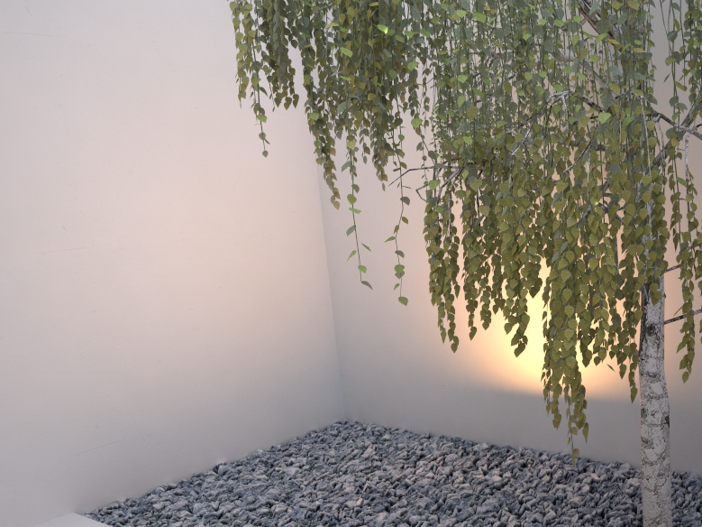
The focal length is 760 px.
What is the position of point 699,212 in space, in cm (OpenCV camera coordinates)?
(134, -22, 280)

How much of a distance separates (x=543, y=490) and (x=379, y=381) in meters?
1.49

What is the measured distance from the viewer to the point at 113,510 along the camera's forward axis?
147 inches

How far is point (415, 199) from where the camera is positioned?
157 inches

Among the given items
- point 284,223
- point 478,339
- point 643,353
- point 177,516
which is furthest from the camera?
point 284,223

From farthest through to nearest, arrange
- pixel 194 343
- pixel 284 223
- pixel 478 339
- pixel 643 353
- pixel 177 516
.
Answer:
pixel 284 223
pixel 194 343
pixel 478 339
pixel 177 516
pixel 643 353

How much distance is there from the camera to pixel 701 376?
2860 millimetres

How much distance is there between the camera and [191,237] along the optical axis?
13.4 ft

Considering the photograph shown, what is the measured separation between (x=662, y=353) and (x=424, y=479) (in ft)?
4.52

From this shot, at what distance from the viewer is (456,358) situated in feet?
12.8

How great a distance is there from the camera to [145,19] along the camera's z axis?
3.96 metres

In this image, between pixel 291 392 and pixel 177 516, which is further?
pixel 291 392

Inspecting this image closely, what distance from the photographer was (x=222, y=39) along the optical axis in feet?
13.8

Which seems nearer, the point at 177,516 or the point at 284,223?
the point at 177,516

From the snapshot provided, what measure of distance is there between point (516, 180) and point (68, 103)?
2.67 metres

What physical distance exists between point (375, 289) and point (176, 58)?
1461mm

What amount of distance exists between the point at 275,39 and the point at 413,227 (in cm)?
209

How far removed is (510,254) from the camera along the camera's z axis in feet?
5.08

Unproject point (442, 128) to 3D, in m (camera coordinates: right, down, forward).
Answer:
(0.28, -0.44, 2.51)

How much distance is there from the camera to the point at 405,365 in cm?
420

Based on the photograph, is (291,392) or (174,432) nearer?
(174,432)

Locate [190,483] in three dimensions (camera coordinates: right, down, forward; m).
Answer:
(-0.73, 1.06, 3.95)

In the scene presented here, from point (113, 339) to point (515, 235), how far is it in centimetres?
268
